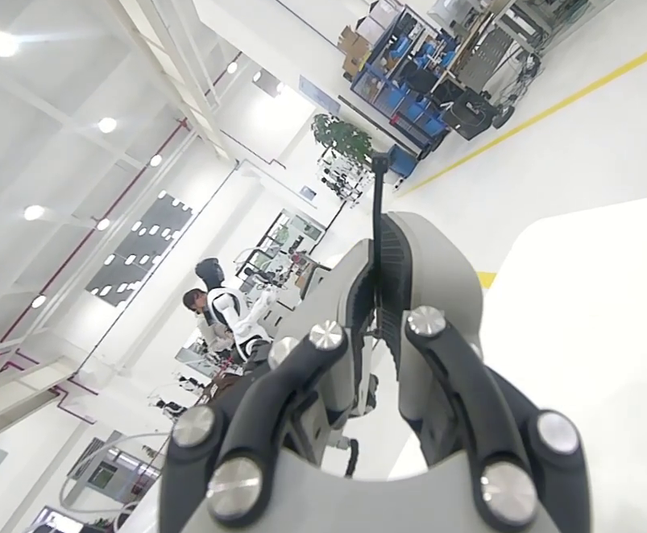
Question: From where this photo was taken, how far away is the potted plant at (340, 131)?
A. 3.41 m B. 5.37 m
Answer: B. 5.37 m

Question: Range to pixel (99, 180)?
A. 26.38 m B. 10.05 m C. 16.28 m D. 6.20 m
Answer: D. 6.20 m

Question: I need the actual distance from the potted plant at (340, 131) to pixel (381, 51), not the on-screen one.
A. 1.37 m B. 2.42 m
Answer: A. 1.37 m

